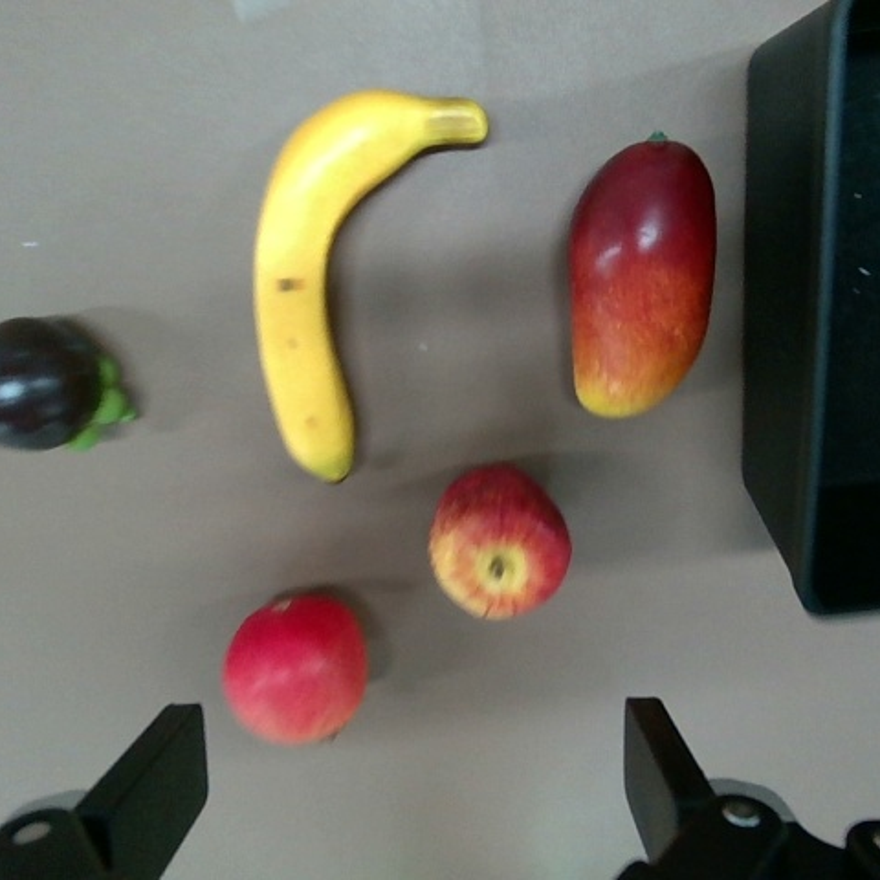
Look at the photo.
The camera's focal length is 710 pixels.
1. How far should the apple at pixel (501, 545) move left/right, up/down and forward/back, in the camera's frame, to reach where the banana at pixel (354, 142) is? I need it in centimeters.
6.2cm left, then 17.0cm up, then 4.3cm back
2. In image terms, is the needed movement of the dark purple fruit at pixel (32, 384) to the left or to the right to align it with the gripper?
right
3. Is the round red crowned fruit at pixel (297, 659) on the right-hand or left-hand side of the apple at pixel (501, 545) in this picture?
left
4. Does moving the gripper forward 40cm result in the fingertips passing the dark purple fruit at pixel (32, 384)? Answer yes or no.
yes
